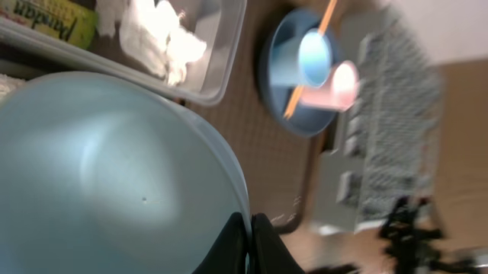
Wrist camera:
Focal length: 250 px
Let me know the depth of the light blue cup located at (x=310, y=65). Answer in centimeters. Answer: 39 centimeters
What size is the light blue cup located at (x=310, y=65) along its longest edge (centimeters)? Answer: 9 centimeters
Hey, how wide's the light blue cup located at (x=310, y=65) (centimeters)? Answer: 6 centimeters
